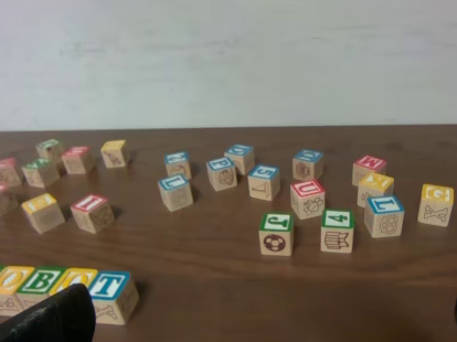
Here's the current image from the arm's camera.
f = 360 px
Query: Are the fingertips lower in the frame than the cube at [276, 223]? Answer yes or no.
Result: Yes
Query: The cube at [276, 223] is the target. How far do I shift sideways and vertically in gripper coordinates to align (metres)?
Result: Right 0.008 metres, down 0.108 metres
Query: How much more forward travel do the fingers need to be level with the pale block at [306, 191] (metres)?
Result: 0.279 metres
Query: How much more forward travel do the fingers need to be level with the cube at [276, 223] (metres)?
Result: 0.228 metres
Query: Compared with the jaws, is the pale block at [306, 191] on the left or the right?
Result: Right
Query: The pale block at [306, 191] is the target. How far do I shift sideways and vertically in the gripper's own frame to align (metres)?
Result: Right 0.041 metres, down 0.098 metres
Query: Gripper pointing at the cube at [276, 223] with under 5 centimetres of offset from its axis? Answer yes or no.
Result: No
